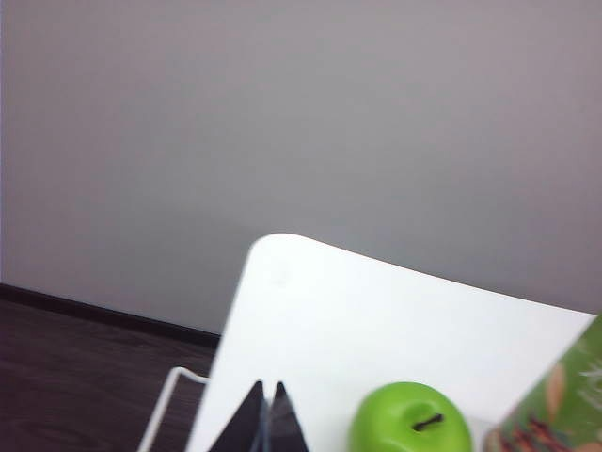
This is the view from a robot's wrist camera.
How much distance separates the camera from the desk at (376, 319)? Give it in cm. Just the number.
42.7
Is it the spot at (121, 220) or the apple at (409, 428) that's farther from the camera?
spot at (121, 220)
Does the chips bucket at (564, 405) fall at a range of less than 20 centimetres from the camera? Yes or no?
no
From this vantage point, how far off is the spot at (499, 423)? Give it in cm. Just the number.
33.4
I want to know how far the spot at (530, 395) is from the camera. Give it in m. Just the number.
0.300
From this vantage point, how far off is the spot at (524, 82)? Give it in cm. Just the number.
67.9
